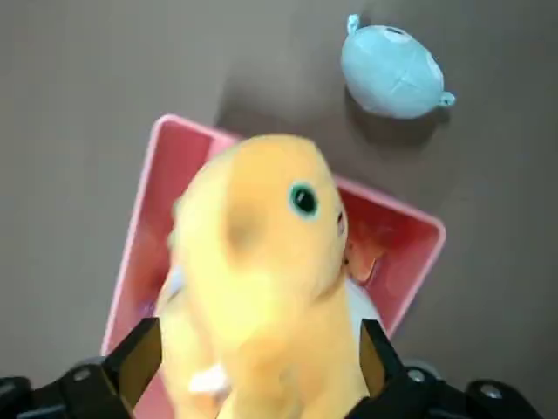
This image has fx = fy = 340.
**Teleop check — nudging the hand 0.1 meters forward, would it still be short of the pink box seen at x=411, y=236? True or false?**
true

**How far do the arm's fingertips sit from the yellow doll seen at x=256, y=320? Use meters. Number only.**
0.038

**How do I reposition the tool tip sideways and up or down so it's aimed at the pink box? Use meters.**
0.124 right; 0.012 up

